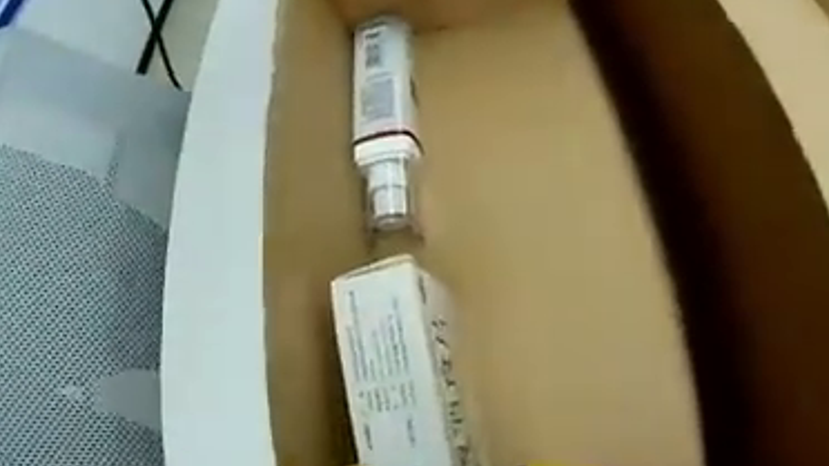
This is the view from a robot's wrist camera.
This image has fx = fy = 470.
the bottle - width (inches):
1.1
